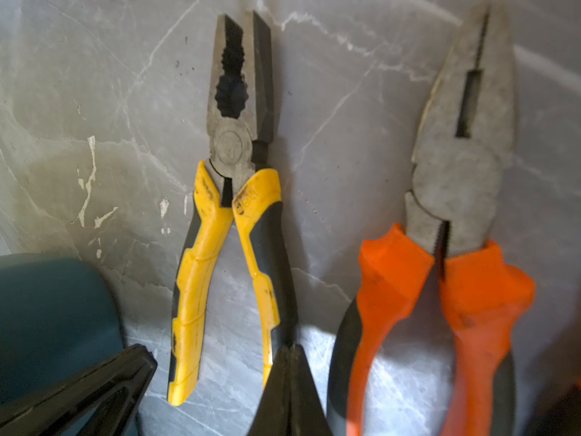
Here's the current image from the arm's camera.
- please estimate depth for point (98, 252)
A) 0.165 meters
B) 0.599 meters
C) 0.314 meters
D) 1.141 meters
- A
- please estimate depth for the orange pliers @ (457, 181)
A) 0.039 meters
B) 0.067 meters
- B
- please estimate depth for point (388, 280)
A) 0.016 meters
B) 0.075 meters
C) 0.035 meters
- B
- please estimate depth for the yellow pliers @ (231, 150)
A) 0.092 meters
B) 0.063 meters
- A
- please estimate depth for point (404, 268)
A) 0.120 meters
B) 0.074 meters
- B
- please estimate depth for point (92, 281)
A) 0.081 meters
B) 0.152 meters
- B
